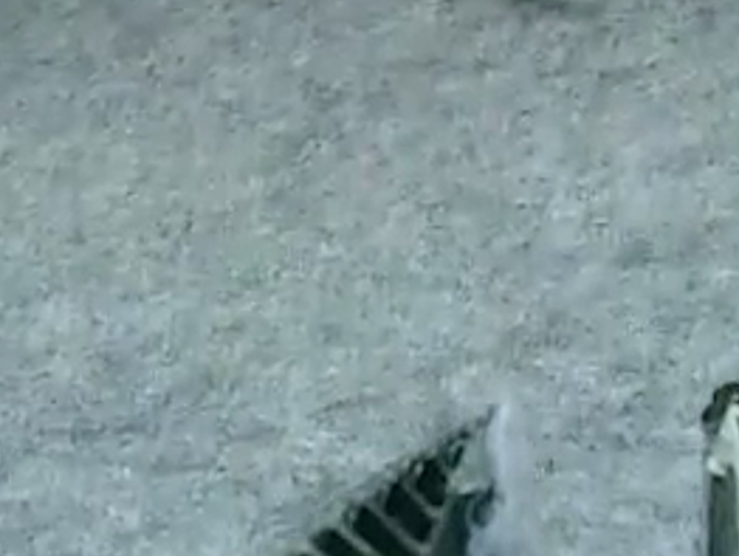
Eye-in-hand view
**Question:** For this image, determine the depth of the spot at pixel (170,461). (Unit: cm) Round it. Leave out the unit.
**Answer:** 23

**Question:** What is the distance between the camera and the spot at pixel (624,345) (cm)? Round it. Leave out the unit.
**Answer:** 21

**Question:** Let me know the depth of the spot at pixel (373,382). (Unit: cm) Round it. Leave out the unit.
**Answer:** 23

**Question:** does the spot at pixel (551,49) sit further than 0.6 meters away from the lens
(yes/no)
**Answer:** No.

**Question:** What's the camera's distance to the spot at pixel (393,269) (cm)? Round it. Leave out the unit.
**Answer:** 24

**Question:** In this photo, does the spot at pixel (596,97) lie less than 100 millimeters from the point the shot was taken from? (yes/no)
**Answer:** No.

